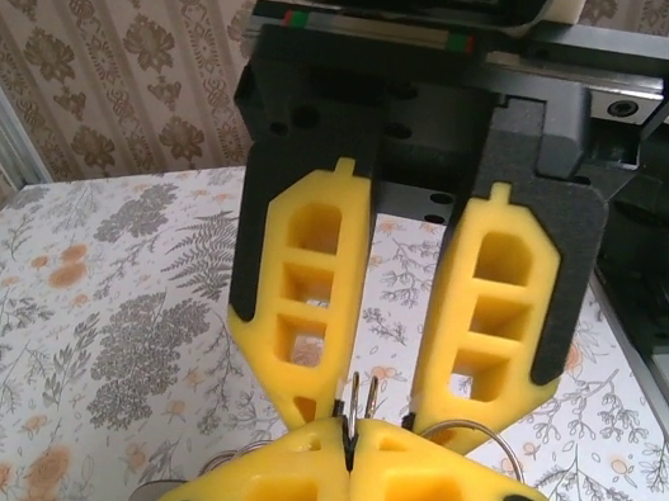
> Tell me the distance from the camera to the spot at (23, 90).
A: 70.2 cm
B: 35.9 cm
A
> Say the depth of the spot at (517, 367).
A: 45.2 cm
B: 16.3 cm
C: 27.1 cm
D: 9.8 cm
D
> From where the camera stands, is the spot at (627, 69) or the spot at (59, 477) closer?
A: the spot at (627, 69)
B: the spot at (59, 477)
A
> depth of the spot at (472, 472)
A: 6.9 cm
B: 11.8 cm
A
